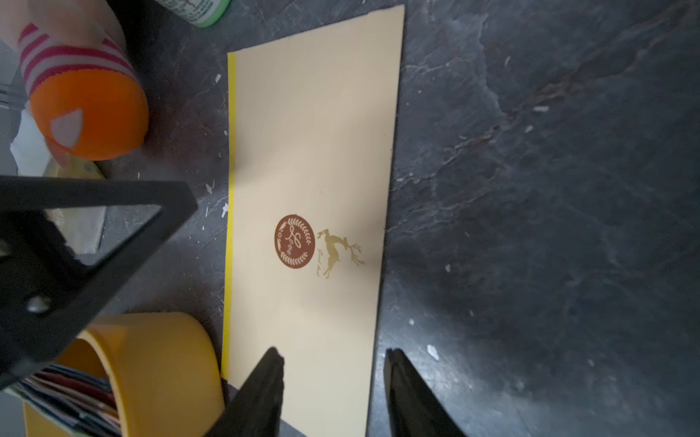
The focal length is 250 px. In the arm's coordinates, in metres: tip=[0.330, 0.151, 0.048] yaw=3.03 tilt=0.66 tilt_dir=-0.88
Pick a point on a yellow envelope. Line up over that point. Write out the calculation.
Yellow envelope: pixel (235, 150)
Where the gripper would land: (374, 323)
Error right in the image ≈ -0.102 m
Error up in the image ≈ 0.093 m
Image right, in the arm's axes = (cos(yaw), sin(yaw)) = (cos(3.03), sin(3.03)) = (-0.994, 0.111)
Image up, in the arm's axes = (-sin(yaw), cos(yaw)) = (-0.111, -0.994)
Move = error right × image right + error up × image up = -0.102 × (-0.994, 0.111) + 0.093 × (-0.111, -0.994) = (0.091, -0.104) m
Target = tip + move = (0.330, 0.151) + (0.091, -0.104) = (0.421, 0.047) m
Distance to move = √(0.091² + (-0.104)²) = 0.138 m
Lined up before the move (within 0.02 m)? 0.138 ≥ 0.02, so no
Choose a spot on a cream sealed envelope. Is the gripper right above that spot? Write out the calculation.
Cream sealed envelope: pixel (314, 151)
Where the gripper would land: (374, 323)
Error right in the image ≈ -0.036 m
Error up in the image ≈ 0.085 m
Image right, in the arm's axes = (cos(yaw), sin(yaw)) = (cos(3.03), sin(3.03)) = (-0.994, 0.111)
Image up, in the arm's axes = (-sin(yaw), cos(yaw)) = (-0.111, -0.994)
Move = error right × image right + error up × image up = -0.036 × (-0.994, 0.111) + 0.085 × (-0.111, -0.994) = (0.026, -0.088) m
Target = tip + move = (0.330, 0.151) + (0.026, -0.088) = (0.356, 0.063) m
Distance to move = √(0.026² + (-0.088)²) = 0.092 m
Lined up (within 0.02 m)? 0.092 ≥ 0.02, so no
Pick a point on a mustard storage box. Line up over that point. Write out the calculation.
Mustard storage box: pixel (163, 340)
Where the gripper would land: (374, 323)
Error right in the image ≈ -0.140 m
Error up in the image ≈ -0.030 m
Image right, in the arm's axes = (cos(yaw), sin(yaw)) = (cos(3.03), sin(3.03)) = (-0.994, 0.111)
Image up, in the arm's axes = (-sin(yaw), cos(yaw)) = (-0.111, -0.994)
Move = error right × image right + error up × image up = -0.140 × (-0.994, 0.111) + (-0.030) × (-0.111, -0.994) = (0.142, 0.014) m
Target = tip + move = (0.330, 0.151) + (0.142, 0.014) = (0.472, 0.165) m
Distance to move = √(0.142² + 0.014²) = 0.143 m
Lined up before the move (within 0.02 m)? 0.143 ≥ 0.02, so no
